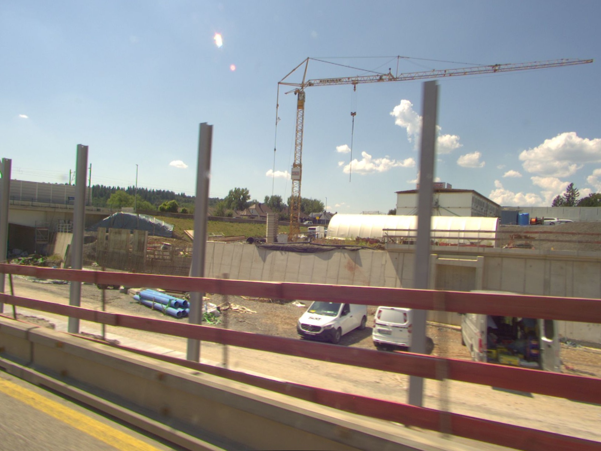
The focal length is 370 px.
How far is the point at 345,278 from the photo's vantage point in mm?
29188

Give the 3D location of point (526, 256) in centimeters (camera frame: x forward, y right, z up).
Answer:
(2372, 1432, -190)

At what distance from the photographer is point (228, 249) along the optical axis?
35.7m

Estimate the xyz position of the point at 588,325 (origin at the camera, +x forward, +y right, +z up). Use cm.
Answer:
(2139, 1645, -547)

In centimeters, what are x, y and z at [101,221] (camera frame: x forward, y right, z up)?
(6240, -3412, 61)

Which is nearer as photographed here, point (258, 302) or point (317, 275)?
point (258, 302)

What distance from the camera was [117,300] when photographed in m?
23.2

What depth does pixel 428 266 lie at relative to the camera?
588 centimetres

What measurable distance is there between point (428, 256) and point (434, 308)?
20607mm

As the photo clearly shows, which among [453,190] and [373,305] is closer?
[373,305]

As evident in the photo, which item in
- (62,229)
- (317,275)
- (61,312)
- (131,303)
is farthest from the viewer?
(62,229)

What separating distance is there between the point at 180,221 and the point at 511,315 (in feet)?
217

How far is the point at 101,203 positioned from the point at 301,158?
3712cm

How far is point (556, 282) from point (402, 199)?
185 feet

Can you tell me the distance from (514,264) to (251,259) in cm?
2080

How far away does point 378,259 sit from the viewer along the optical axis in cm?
2825

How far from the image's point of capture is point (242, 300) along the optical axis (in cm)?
2658

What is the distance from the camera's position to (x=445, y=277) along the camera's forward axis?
85.5 ft

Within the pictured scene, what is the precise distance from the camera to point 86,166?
11.1 meters

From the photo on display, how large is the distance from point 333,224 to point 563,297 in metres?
44.3

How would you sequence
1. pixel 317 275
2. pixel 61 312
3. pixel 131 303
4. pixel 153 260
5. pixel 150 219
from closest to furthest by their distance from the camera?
1. pixel 61 312
2. pixel 131 303
3. pixel 317 275
4. pixel 153 260
5. pixel 150 219

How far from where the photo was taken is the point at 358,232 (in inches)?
2438

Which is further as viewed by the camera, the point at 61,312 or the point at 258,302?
the point at 258,302
